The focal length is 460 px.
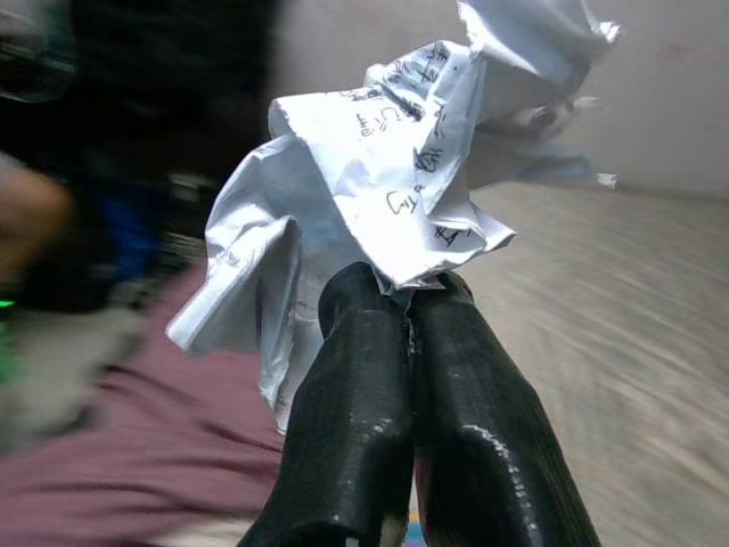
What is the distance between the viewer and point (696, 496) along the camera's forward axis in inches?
19.48

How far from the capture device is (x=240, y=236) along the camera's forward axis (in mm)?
110

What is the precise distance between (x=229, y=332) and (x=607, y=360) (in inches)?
27.48

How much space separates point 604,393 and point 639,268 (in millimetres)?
415

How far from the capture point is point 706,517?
18.66 inches

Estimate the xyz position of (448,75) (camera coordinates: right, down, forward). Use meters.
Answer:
(0.017, -0.040, 0.095)

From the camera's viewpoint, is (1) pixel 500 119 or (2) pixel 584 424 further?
(2) pixel 584 424

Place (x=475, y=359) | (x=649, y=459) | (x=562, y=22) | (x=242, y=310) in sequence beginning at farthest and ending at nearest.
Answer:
1. (x=649, y=459)
2. (x=242, y=310)
3. (x=562, y=22)
4. (x=475, y=359)

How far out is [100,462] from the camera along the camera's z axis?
0.45 m

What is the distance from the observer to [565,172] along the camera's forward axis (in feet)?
0.38

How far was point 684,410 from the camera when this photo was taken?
0.60 m

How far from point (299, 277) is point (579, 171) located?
74 millimetres

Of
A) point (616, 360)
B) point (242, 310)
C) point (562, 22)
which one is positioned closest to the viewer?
point (562, 22)

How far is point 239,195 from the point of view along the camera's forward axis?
11.6cm

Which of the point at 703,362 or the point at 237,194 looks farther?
the point at 703,362

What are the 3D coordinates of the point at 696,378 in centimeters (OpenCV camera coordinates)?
(46.8, 15.2, 65.4)

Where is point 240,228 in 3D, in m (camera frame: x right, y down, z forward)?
(-0.029, -0.010, 0.112)

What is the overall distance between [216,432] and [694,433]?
22.23 inches

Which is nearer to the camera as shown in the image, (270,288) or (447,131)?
(447,131)

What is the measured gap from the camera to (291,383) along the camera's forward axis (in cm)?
11.9

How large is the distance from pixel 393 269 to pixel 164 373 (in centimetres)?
55.9

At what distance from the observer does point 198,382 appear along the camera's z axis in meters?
0.56

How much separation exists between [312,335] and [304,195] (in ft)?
0.11
